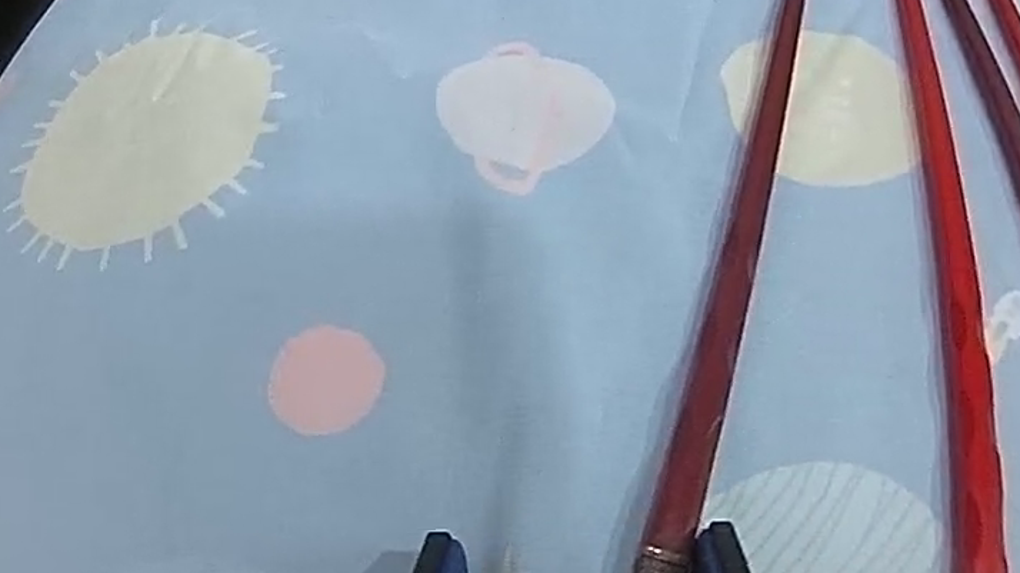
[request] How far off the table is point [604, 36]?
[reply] It's 0.0 cm up.
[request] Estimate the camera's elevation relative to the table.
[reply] It's 12.7 cm up.
